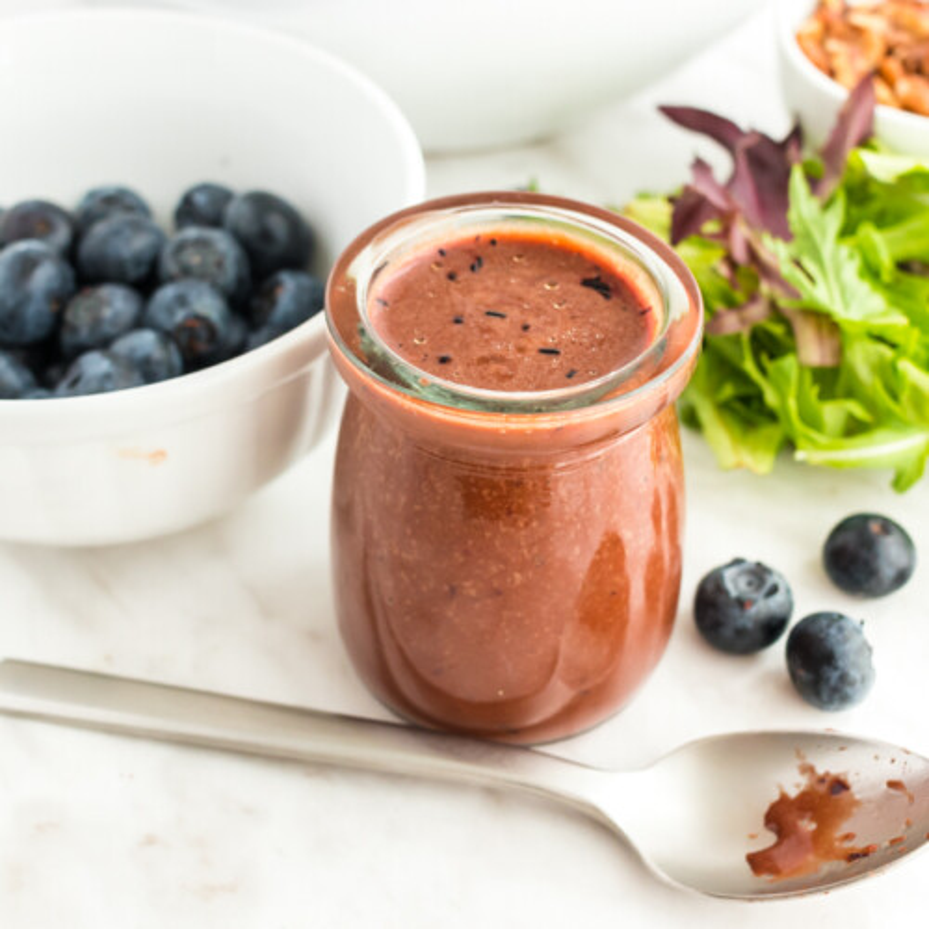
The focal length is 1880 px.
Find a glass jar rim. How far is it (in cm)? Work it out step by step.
Position in the image: (511, 210)
Edges: (329, 296), (701, 314)
Size in pixels = √((701 − 329)² + (314 − 296)²) = 372 px
Actual size ≈ 5.6 cm
Depth = focal length × actual size / size in pixels = 1880 × 5.6 / 372 = 28.3 cm
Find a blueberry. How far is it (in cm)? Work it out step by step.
Position in the image: (742, 606)
Edges: (697, 621), (790, 591)
Size in pixels = √((790 − 697)² + (621 − 591)²) = 98 px
Actual size ≈ 1.7 cm
Depth = focal length × actual size / size in pixels = 1880 × 1.7 / 98 = 32.6 cm
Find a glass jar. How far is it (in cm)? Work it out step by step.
Position in the image: (510, 498)
Edges: (502, 736), (517, 194)
Size in pixels = √((517 − 502)² + (736 − 194)²) = 542 px
Actual size ≈ 8.2 cm
Depth = focal length × actual size / size in pixels = 1880 × 8.2 / 542 = 28.4 cm
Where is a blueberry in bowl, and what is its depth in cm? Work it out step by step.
Position in the image: (207, 261)
Edges: (164, 246), (249, 277)
Size in pixels = √((249 − 164)² + (277 − 246)²) = 90 px
Actual size ≈ 1.7 cm
Depth = focal length × actual size / size in pixels = 1880 × 1.7 / 90 = 35.5 cm
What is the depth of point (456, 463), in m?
0.275
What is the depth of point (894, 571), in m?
0.330
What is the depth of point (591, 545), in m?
0.282
